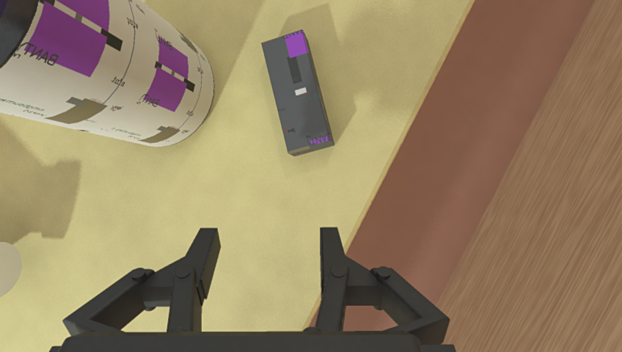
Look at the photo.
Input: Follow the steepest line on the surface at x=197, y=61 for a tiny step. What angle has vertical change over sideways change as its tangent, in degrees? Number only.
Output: 90
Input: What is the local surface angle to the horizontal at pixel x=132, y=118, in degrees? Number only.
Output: 90
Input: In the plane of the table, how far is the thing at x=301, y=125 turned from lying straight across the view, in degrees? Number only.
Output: 76
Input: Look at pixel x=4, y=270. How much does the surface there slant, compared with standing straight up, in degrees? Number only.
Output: 0
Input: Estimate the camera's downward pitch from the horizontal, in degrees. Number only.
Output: 79
